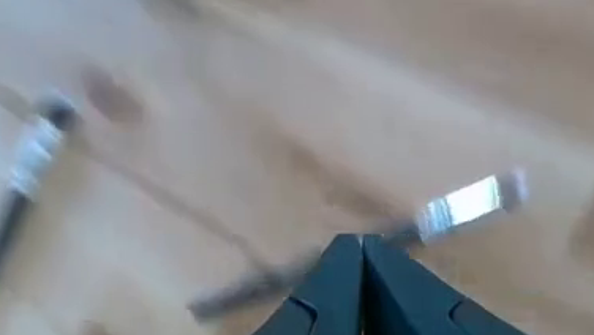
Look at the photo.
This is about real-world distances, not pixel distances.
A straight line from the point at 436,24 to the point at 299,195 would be 8.4 centimetres long.
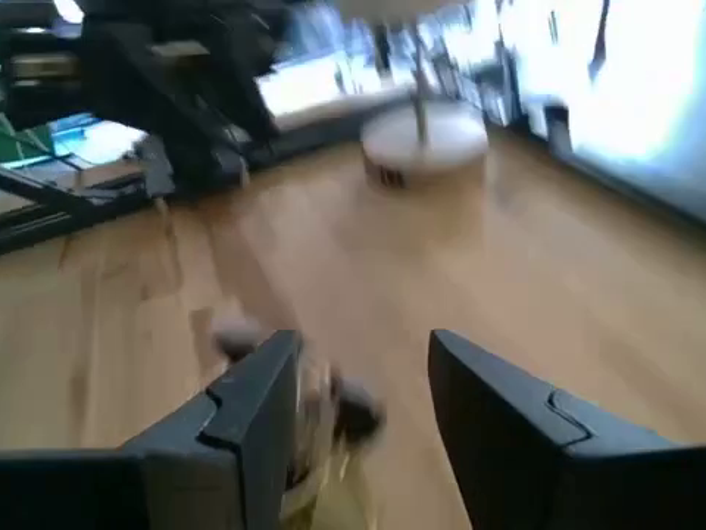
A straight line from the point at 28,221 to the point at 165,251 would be 20.5 centimetres long.
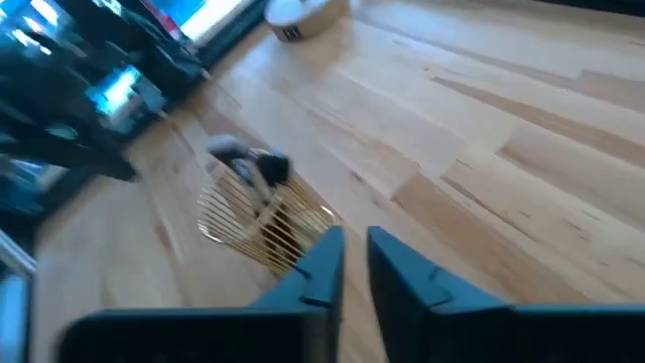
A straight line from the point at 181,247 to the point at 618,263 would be 41.3 centimetres long.
